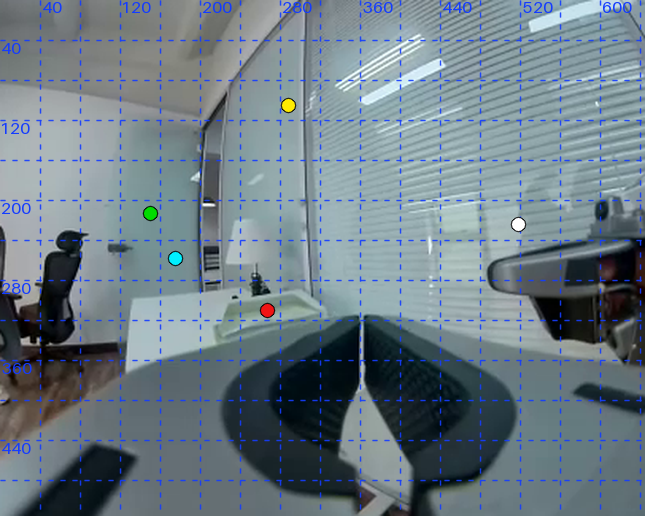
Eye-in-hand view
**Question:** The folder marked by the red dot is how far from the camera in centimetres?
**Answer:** 90

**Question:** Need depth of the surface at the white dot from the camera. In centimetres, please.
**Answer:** 42

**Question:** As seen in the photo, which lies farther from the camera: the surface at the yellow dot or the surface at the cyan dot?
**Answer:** surface at the cyan dot

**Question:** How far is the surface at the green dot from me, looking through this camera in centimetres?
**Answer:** 227

